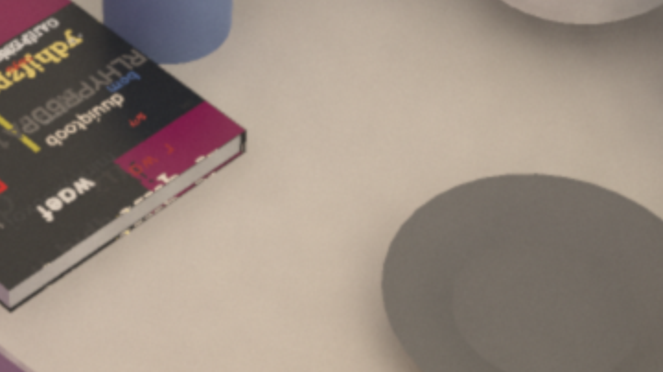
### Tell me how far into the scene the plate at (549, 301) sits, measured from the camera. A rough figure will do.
That's 1.01 m.

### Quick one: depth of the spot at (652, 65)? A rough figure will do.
I'd say 1.13 m.

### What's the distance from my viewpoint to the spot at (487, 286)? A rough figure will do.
1.01 m or so.

